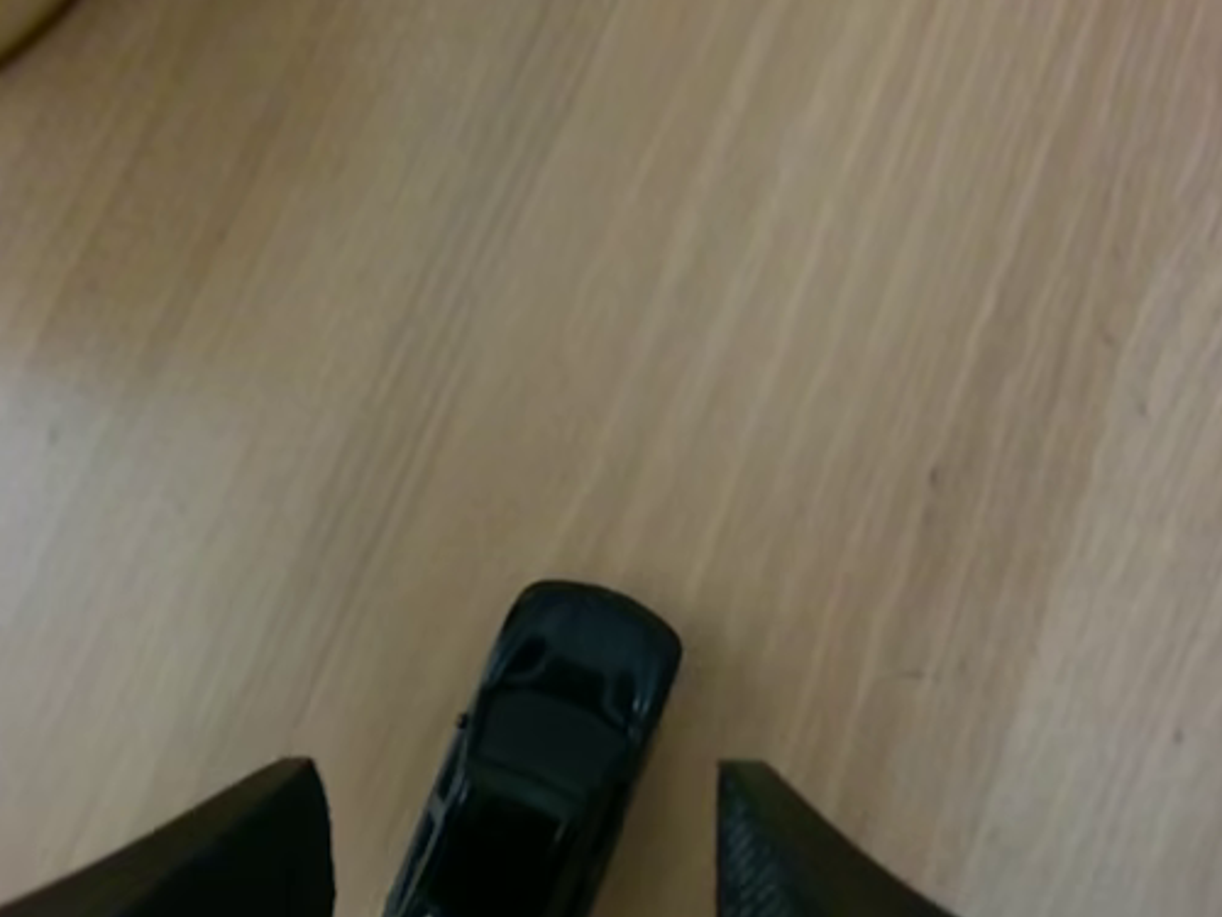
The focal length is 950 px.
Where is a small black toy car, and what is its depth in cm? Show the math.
Location: (529, 839)
Edge pixels: (435, 785), (611, 852)
Size in pixels = √((611 − 435)² + (852 − 785)²) = 188 px
Actual size ≈ 2.8 cm
Distance = focal length × actual size ÷ size in pixels = 950 × 2.8 ÷ 188 = 14.1 cm
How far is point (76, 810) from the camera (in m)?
0.161
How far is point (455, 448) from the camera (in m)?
0.166
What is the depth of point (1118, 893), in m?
0.146
